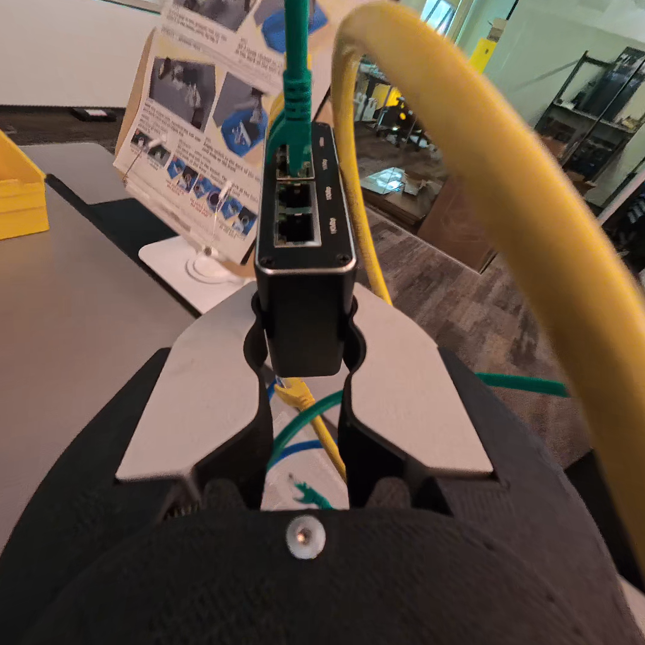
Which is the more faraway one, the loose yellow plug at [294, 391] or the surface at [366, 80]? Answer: The surface at [366, 80].
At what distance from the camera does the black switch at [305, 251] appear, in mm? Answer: 90 millimetres.
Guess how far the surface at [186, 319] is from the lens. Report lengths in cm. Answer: 51.4 centimetres.
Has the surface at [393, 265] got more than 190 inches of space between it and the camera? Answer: No.
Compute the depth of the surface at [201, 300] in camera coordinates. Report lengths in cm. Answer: 54.8 centimetres.
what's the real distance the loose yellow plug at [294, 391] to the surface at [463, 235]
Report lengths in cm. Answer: 263.0 centimetres.
